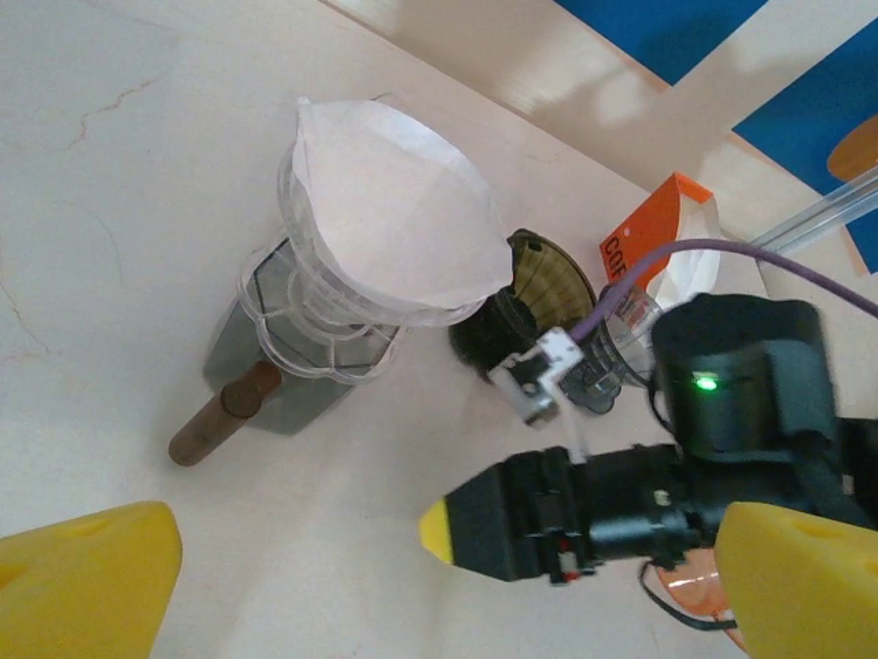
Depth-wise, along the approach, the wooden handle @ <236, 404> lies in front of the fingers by 13.2 centimetres.
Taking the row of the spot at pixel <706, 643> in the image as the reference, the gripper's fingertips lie above it.
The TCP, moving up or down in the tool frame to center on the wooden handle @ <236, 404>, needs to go 6.2 centimetres down.
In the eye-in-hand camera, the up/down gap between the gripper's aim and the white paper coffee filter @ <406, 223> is 1.6 centimetres up.
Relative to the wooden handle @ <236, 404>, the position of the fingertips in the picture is lower.
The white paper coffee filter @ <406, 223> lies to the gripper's left.
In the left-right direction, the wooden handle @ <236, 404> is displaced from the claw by 9.3 centimetres to the left.
